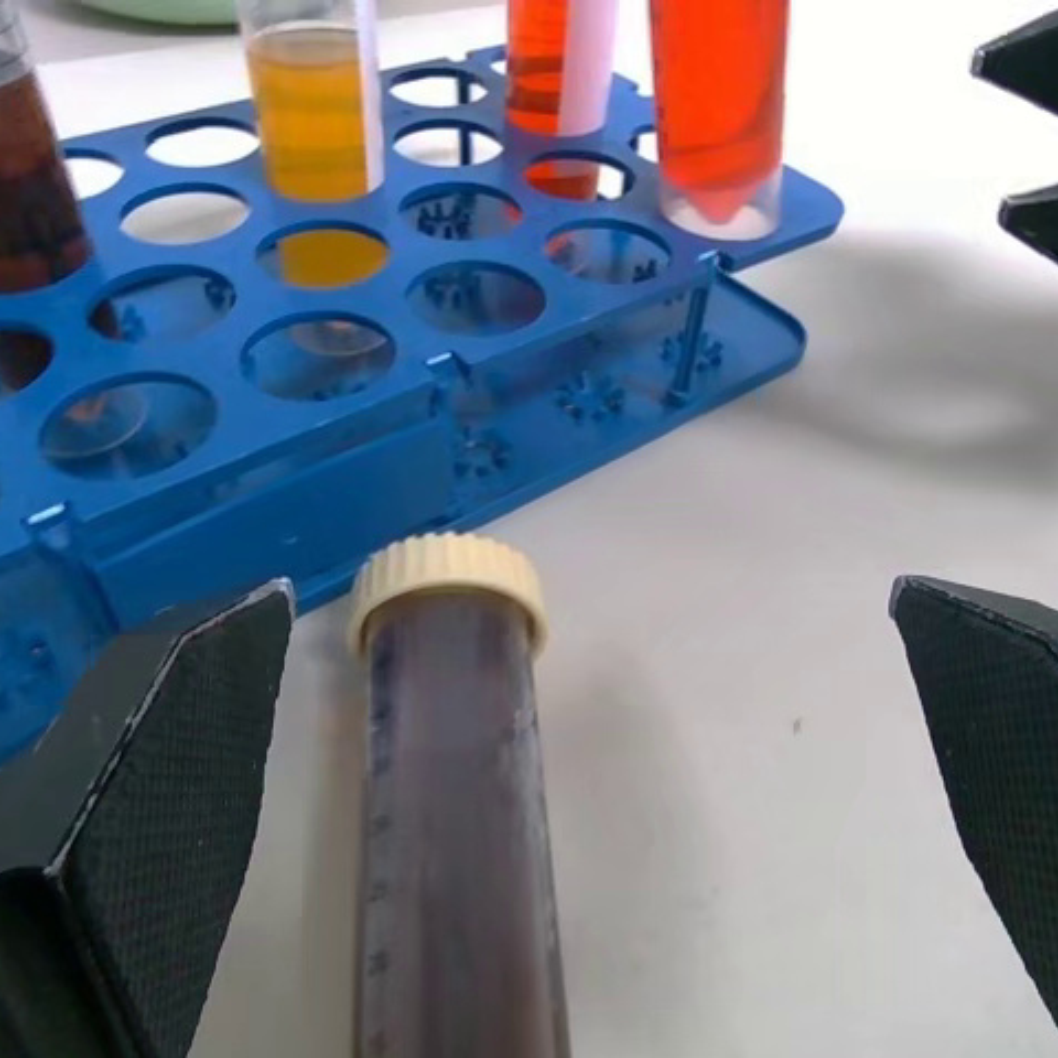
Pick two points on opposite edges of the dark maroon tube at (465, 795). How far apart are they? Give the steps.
True span ≈ 2.6 cm
Opposite edges: (363, 796), (544, 795)
Apparent span = √((544 - 363)² + (796 - 795)²) = 181 px
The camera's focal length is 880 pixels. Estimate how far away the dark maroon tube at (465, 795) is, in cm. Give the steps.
Depth = focal length · true span / apparent span = 880 · 2.6 / 181 = 12.6 cm
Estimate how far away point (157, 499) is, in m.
0.143
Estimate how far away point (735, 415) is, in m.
0.223
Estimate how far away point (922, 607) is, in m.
0.094
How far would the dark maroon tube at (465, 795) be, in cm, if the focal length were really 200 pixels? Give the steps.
Depth = focal length · true span / apparent span = 200 · 2.6 / 181 = 2.9 cm
